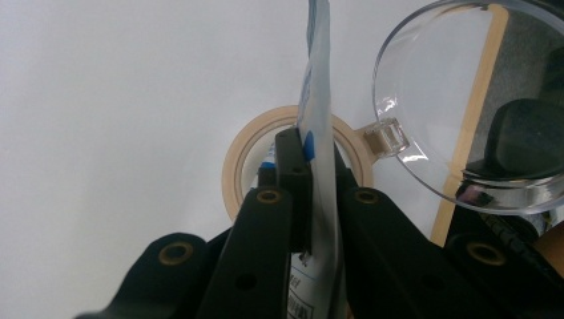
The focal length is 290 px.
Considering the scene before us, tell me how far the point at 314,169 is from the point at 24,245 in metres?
0.246

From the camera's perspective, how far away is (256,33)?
24.7 centimetres

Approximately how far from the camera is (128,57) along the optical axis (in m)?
0.233

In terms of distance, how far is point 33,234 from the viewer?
0.216m

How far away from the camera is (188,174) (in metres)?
0.233

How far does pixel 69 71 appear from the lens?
8.91 inches

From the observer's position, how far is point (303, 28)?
0.253 meters

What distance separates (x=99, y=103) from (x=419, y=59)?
0.915 feet

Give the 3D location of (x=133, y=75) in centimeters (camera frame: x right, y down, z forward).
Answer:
(-12.0, -6.9, 23.2)

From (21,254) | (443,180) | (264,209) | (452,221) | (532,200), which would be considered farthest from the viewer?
(452,221)

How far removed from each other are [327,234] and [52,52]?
26.5cm

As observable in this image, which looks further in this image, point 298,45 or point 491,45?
point 491,45

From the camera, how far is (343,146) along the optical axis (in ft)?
0.509

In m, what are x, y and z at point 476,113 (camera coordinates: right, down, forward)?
(0.193, -0.046, 0.284)

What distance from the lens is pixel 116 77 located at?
23.0 centimetres

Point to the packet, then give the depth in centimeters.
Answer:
(319,125), 9.1 centimeters

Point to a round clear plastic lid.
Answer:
(466, 100)

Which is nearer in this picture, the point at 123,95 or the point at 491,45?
the point at 123,95

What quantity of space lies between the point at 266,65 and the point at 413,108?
0.137 metres
